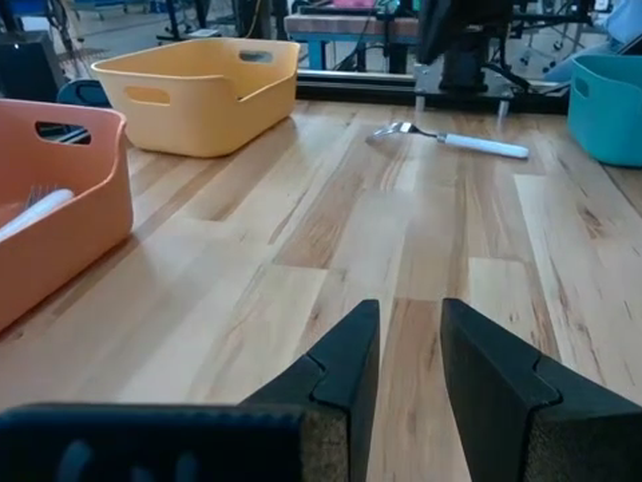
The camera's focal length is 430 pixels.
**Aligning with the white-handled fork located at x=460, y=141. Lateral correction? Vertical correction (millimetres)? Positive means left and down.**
-76, -3

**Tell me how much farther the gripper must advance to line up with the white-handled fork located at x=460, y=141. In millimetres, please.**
363

